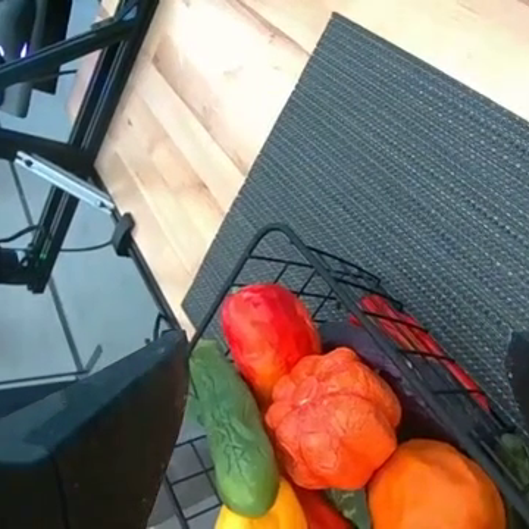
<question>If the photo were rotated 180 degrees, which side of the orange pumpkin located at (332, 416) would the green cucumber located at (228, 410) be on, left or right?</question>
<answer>Right.</answer>
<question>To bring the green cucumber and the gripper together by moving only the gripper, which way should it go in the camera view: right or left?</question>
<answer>Left.</answer>
